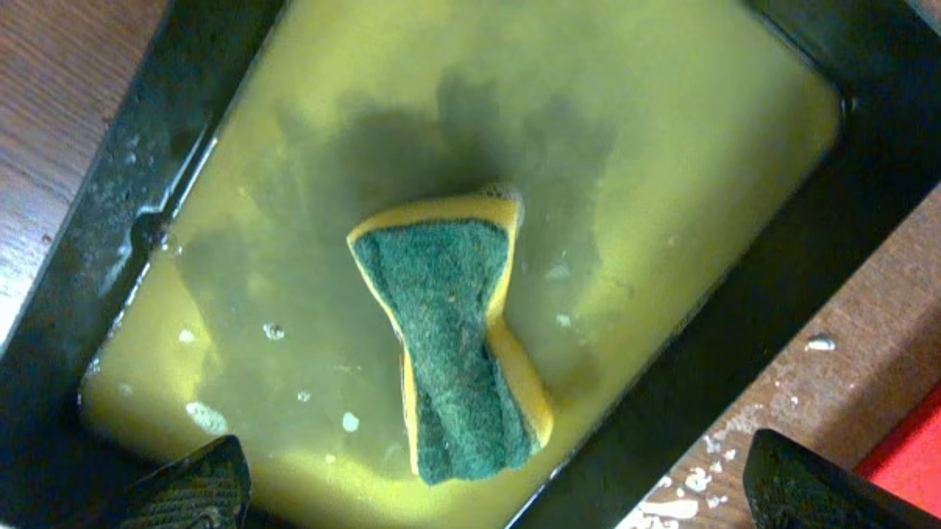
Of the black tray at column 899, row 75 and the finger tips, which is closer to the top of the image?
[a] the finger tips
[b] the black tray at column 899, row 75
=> b
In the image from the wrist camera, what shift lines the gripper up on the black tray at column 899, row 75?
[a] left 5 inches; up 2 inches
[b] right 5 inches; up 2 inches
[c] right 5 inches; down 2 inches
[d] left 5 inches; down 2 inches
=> b
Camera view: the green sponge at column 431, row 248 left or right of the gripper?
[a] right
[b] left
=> b
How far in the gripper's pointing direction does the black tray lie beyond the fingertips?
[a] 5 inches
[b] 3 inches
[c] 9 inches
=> b
